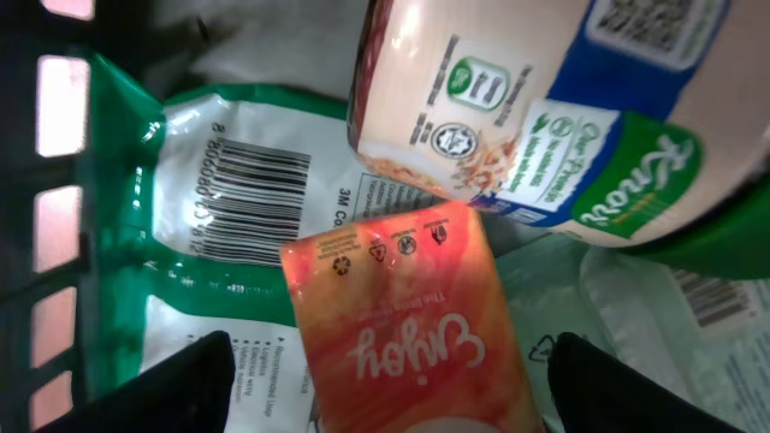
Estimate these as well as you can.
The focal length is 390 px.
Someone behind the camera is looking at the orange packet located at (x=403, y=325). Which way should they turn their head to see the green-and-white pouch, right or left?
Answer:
left
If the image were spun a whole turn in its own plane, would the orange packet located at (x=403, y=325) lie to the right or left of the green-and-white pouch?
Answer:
right
